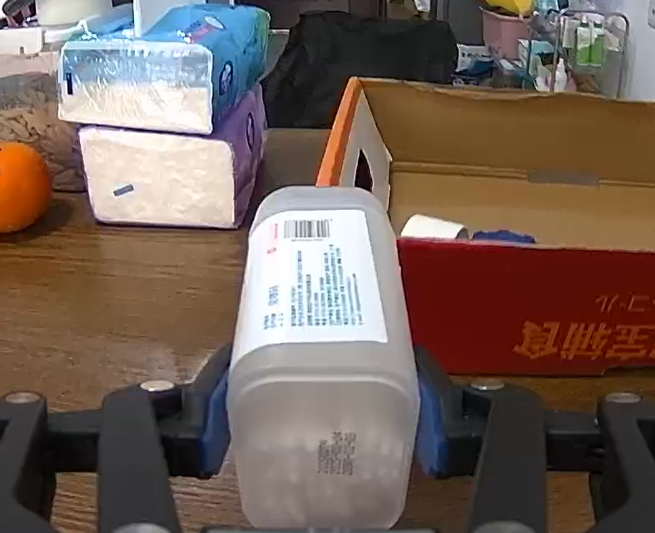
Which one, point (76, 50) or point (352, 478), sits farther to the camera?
point (76, 50)

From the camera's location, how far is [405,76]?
1.609 metres

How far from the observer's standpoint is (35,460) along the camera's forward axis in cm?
8.2

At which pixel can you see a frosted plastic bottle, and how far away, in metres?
[320,308], 0.130 metres

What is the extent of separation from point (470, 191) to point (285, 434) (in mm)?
349

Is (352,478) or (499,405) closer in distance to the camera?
(499,405)

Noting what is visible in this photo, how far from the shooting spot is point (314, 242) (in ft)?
0.501

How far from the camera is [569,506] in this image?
208 mm

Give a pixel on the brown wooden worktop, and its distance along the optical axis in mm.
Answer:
(77, 300), 326 mm

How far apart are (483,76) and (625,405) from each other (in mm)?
2728

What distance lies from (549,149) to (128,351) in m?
0.332

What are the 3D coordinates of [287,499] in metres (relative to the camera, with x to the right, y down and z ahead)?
(-0.008, 0.050, 0.126)

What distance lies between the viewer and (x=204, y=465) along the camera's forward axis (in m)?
0.103

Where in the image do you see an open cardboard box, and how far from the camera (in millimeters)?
(620, 308), 246 millimeters

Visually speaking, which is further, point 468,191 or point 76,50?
point 468,191

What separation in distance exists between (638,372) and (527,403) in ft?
0.689

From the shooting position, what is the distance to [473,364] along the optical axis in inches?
10.70

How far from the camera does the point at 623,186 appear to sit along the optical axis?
450mm

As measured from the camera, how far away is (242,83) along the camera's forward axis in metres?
0.397

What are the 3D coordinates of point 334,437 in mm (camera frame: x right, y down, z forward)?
(1, 34, 119)
